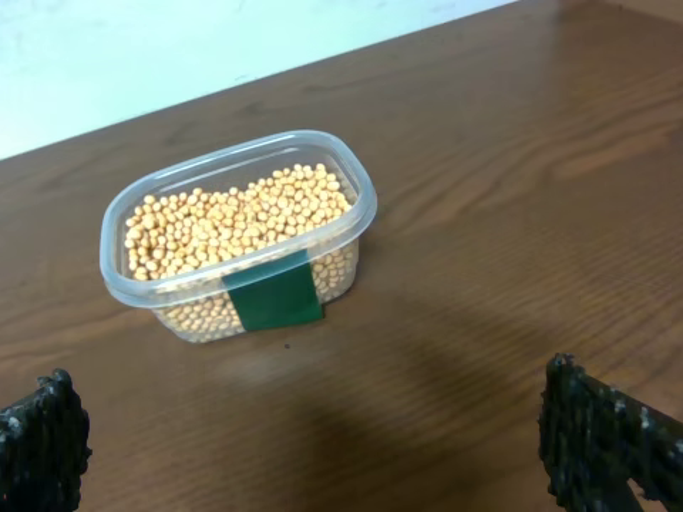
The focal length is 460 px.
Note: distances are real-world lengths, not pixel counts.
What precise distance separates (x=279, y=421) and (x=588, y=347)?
0.167m

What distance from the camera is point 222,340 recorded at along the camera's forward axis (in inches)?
11.26

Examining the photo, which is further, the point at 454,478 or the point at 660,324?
the point at 660,324

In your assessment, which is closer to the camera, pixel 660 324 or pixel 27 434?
pixel 27 434

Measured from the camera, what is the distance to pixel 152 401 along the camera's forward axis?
0.260m

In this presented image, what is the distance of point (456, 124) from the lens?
0.430m

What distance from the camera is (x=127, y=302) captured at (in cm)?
22.9

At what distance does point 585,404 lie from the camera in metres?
0.085

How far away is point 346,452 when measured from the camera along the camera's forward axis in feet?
0.746

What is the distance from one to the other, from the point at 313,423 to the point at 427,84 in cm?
38.3

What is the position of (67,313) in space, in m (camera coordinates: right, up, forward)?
(-0.201, -0.042, 0.321)

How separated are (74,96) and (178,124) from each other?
0.124 m

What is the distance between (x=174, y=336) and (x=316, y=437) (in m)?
0.119

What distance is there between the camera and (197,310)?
0.248m

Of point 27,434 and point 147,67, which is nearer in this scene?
point 27,434

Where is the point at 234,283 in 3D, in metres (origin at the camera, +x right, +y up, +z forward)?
(-0.055, -0.014, 0.233)

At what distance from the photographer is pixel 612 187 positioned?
0.340m
